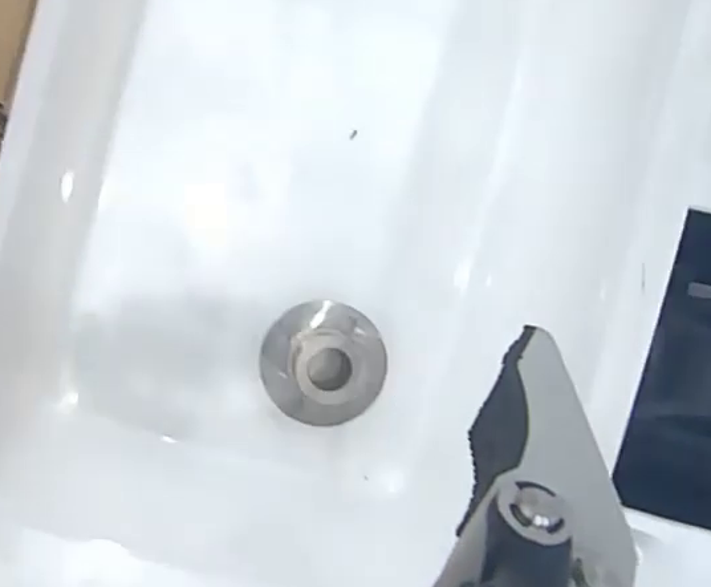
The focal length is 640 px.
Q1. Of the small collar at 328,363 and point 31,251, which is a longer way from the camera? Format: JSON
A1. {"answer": "small collar at 328,363"}

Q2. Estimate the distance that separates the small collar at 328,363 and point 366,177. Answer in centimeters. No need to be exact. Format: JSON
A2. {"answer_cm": 9}

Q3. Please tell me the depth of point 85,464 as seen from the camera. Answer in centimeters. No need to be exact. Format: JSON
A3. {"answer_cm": 27}

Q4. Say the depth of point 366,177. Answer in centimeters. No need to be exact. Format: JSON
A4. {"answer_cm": 30}

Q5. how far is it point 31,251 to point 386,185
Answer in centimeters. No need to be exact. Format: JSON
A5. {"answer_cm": 16}

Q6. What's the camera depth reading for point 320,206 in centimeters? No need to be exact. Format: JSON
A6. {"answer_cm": 29}

